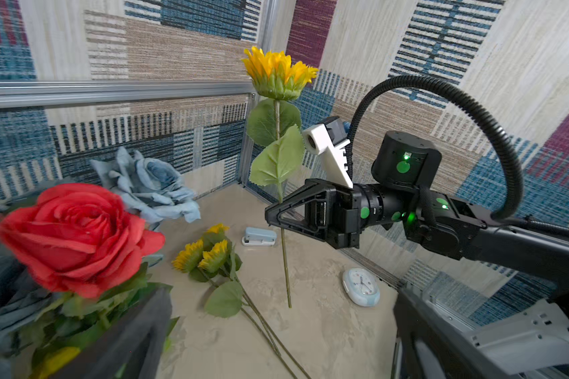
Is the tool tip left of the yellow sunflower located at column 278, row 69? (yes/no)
no

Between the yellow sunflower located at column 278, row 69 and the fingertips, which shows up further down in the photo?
the fingertips

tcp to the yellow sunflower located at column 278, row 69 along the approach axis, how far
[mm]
approximately 175 millimetres

